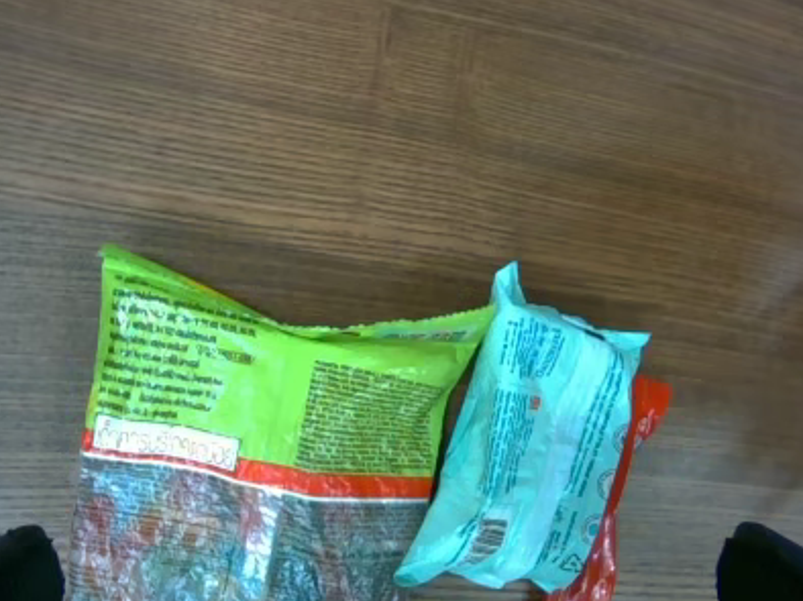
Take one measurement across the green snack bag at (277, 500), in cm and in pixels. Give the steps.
Actual size ~ 12.1 cm
Edge pixels: (82, 469), (417, 523)
Size in the image = sqrt((417 - 82)**2 + (523 - 469)**2) = 339 px
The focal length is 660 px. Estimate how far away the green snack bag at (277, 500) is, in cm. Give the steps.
Depth = focal length * actual size / size in the image = 660 * 12.1 / 339 = 23.6 cm
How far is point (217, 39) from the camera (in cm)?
24.7
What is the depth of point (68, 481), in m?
0.24
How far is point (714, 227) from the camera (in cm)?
31.0
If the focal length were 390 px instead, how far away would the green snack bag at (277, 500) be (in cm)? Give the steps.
Depth = focal length * actual size / size in the image = 390 * 12.1 / 339 = 13.9 cm
